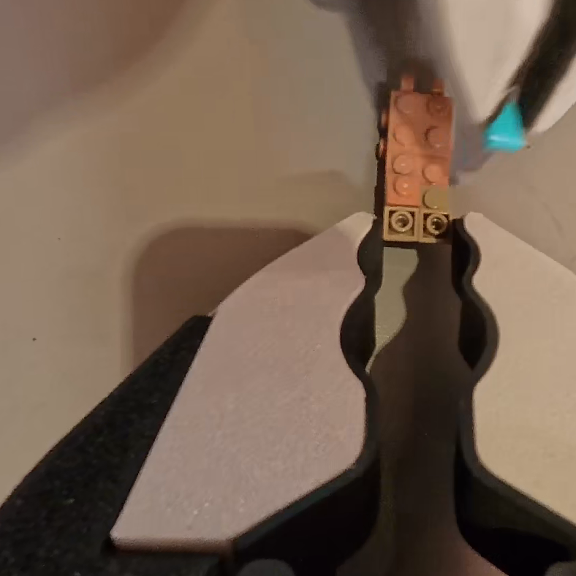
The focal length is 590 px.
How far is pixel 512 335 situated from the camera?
0.086 m

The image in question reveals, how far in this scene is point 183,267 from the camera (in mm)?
151

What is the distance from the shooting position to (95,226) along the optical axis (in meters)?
0.153

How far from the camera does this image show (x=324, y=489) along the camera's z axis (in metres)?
0.070

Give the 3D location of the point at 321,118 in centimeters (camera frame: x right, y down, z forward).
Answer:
(1.0, -4.5, 15.7)

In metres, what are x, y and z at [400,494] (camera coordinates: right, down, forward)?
(0.028, 0.048, 0.137)

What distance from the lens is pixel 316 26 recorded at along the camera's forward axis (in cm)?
16.2

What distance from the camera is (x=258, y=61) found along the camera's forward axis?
0.161 m

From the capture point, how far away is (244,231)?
0.152 meters

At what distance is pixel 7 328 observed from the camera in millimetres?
150

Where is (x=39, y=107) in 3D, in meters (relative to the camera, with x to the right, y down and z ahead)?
(-0.058, -0.045, 0.160)

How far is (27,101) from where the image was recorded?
6.32 inches
